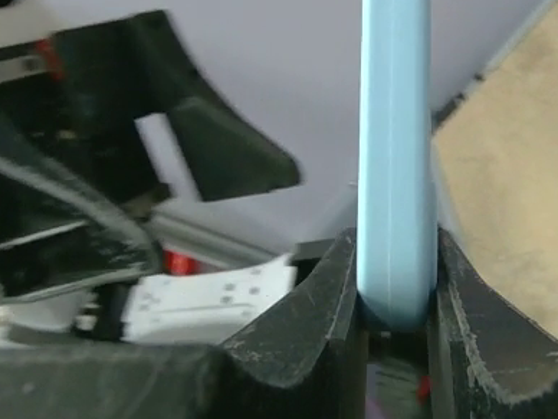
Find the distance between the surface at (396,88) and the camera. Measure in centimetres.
10.1 centimetres
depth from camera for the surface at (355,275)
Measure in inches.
4.3 inches
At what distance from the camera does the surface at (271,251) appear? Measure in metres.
0.873 metres
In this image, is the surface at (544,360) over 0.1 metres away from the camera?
No
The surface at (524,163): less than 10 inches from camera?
No
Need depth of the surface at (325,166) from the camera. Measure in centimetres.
78.5 centimetres
